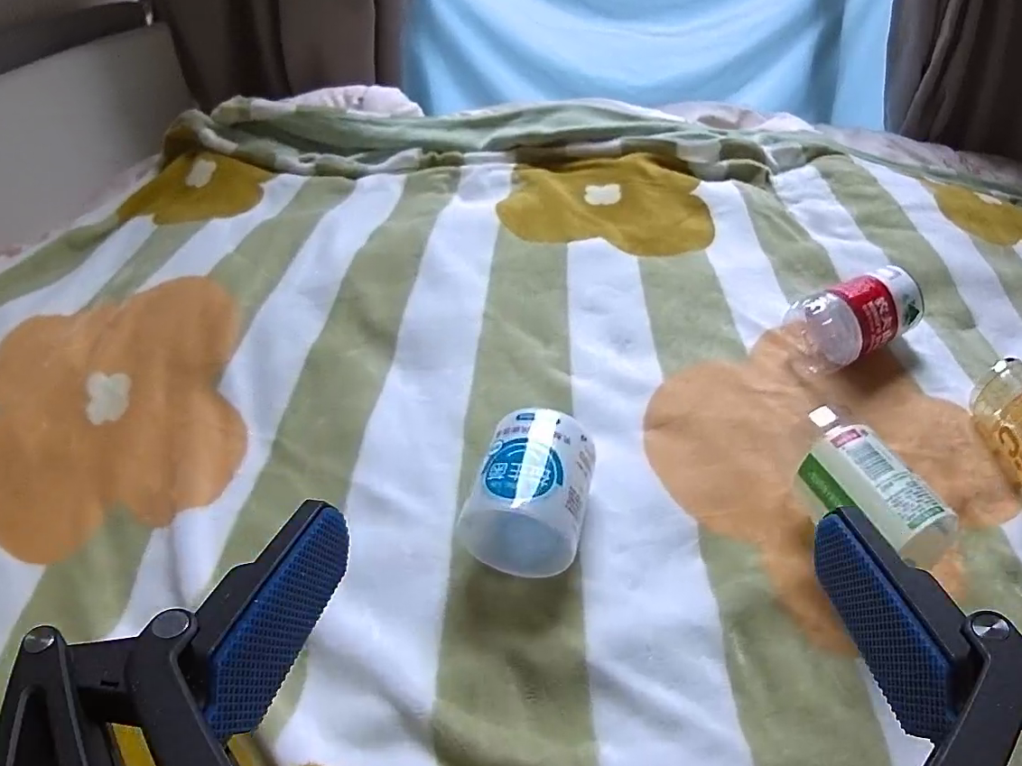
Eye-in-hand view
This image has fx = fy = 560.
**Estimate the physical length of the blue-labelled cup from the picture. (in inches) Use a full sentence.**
The physical length of the blue-labelled cup comes to roughly 4in.

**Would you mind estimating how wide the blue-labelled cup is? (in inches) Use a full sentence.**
The blue-labelled cup is approximately 2in in width.

